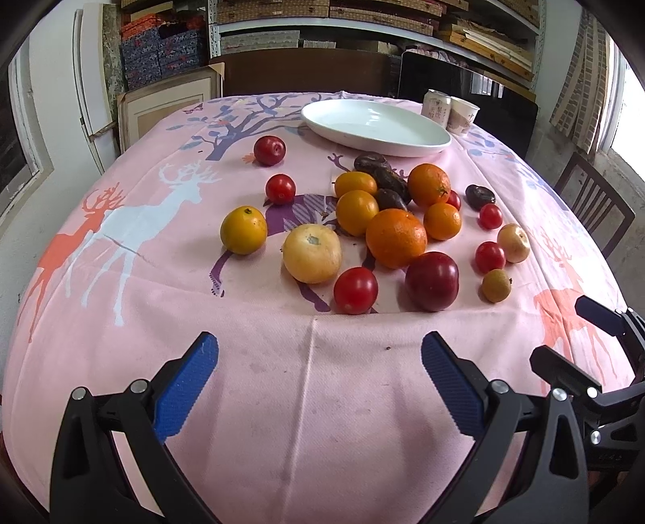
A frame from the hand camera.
Judging by the image, how wide do you think the red tomato is?
Answer: About 2.9 centimetres.
How far away from the viewer does the red tomato sit?
Answer: About 15.0 centimetres.
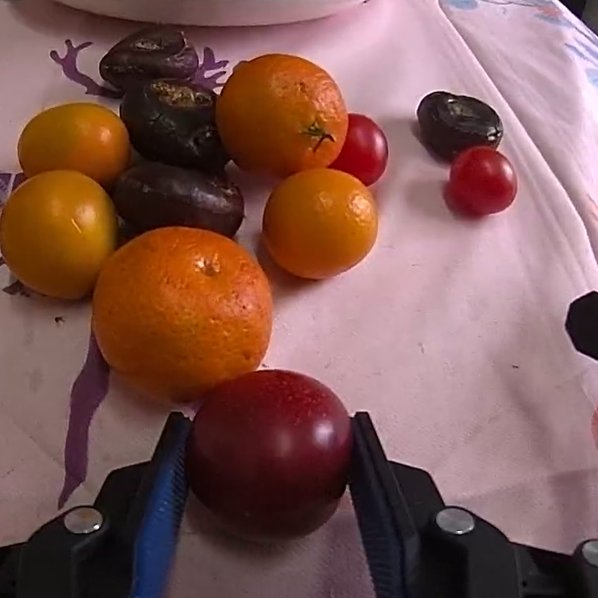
Judging by the image, how wide do you think the dark red plum is?
Answer: About 3.4 centimetres.
How far away from the viewer does the dark red plum sit?
Answer: About 9.4 centimetres.
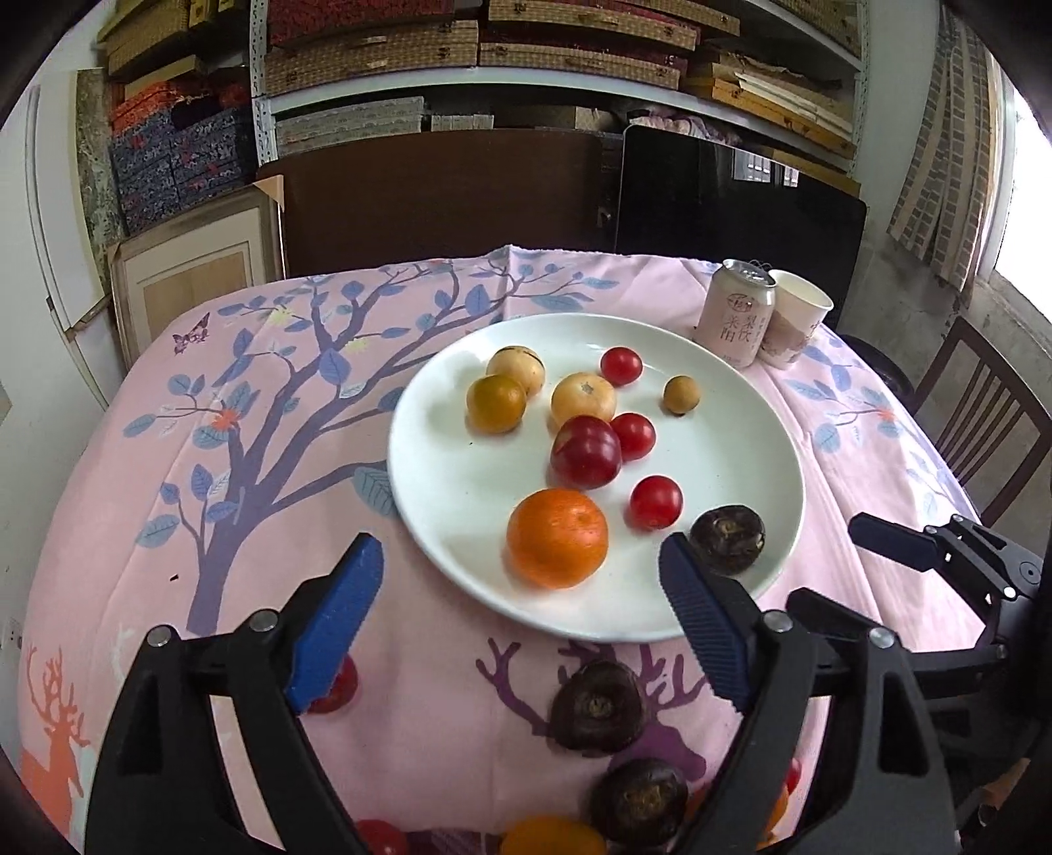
How far away from the viewer does the white plate sit?
Answer: About 22.3 centimetres.
